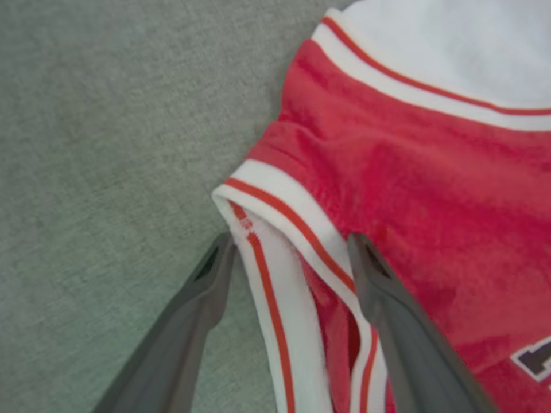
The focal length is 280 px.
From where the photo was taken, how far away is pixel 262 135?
0.358 feet

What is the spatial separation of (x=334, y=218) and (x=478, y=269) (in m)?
0.061

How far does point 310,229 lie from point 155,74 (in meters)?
0.079

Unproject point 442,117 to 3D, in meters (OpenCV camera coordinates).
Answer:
(0.072, -0.038, 0.118)

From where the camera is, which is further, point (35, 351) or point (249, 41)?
point (249, 41)

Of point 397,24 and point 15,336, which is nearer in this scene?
point 15,336

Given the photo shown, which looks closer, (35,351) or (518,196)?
(35,351)

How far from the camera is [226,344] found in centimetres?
10.2

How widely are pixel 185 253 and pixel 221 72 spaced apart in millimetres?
69

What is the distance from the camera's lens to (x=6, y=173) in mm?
89

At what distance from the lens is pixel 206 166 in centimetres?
10.3

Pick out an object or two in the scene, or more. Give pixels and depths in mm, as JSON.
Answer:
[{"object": "garment", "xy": [464, 201], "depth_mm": 111}]

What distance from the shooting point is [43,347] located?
3.47 inches

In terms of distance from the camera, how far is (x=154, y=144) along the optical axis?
0.327ft

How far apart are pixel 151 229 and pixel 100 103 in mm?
47

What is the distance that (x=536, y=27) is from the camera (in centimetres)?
12.5

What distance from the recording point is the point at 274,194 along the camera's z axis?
0.103 m

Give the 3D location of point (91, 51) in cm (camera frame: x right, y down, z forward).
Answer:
(-6.4, -5.4, 9.7)
